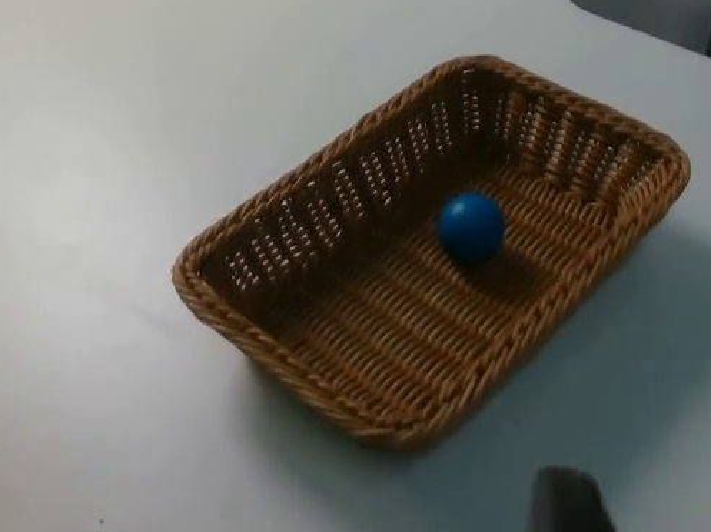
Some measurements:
Q1. Lit by the same flash from equal distance, which of the basket near (x=325, y=276) or the ball would block less of the light?
A1. the ball

Q2. Suppose a fan blew on the ball from the side that faces the centre of the picture. Which way would it get pushed, right or left?
A2. right

Q3. When packing a bag, which of the ball or the basket near (x=325, y=276) is the bulkier item to fit in?
A3. the basket

Q4. Splitting the image down the middle and listing items per half, on which half's list, right or left, does the ball not appear?
A4. left

